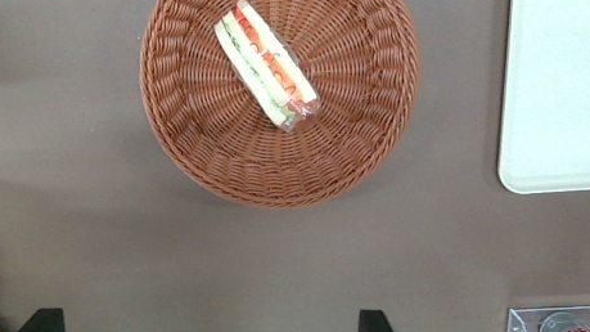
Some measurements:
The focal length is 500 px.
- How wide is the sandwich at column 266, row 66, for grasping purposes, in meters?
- 0.051 meters wide.
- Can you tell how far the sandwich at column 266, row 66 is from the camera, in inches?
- The camera is 19.0 inches from the sandwich at column 266, row 66.
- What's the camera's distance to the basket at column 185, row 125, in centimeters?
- It's 57.0 centimeters away.
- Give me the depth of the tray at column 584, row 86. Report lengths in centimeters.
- About 57.6 centimeters.
